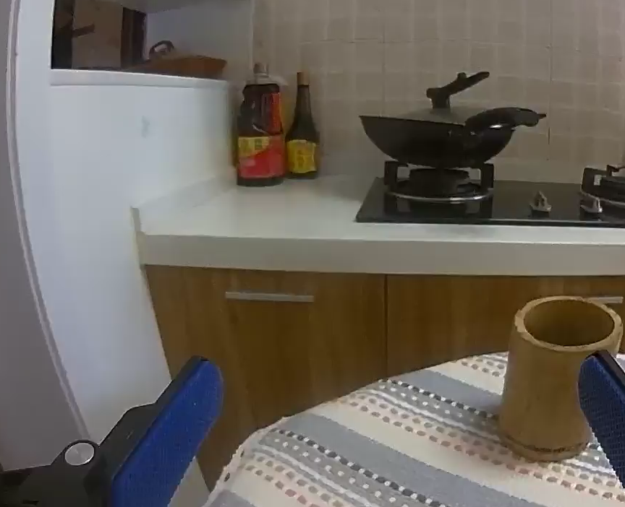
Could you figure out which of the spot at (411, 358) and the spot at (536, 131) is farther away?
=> The spot at (536, 131)
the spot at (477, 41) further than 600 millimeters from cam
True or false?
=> True
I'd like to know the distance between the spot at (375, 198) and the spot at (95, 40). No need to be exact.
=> 1402 millimeters
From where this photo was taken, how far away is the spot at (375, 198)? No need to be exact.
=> 856 millimeters
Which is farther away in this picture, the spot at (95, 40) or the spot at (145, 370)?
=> The spot at (95, 40)
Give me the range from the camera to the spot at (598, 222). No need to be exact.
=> 622 millimeters
